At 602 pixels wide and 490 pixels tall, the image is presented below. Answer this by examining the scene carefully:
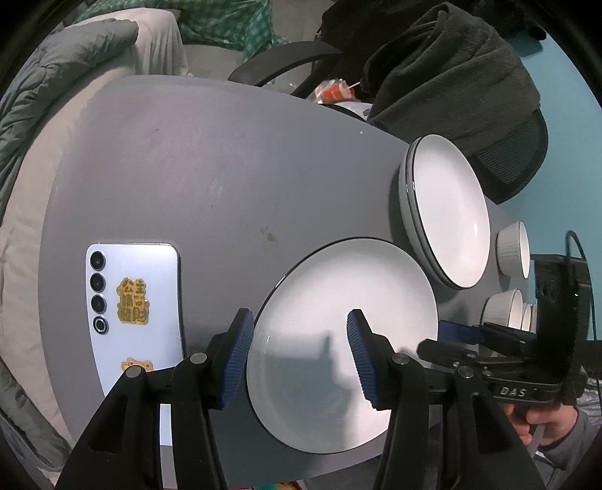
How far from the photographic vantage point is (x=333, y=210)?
193mm

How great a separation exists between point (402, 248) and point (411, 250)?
13 millimetres

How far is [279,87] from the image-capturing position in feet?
2.880

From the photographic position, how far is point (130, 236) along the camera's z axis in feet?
0.449

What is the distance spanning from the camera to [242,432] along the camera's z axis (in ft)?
0.485

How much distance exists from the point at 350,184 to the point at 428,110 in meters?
0.357

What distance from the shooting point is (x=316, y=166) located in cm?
19.1

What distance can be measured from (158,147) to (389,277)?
22.3cm

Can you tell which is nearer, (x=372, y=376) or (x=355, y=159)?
(x=372, y=376)

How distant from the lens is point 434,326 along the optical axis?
19.0 cm

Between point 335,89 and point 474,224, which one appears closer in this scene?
point 474,224

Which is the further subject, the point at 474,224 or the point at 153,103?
the point at 474,224

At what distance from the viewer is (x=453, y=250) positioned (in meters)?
0.237

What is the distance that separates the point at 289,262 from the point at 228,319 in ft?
0.204

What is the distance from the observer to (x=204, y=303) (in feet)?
0.492

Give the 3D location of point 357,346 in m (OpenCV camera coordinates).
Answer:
(0.026, 0.042, 0.097)

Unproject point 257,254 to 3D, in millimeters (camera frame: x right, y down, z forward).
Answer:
(-31, 0, 168)
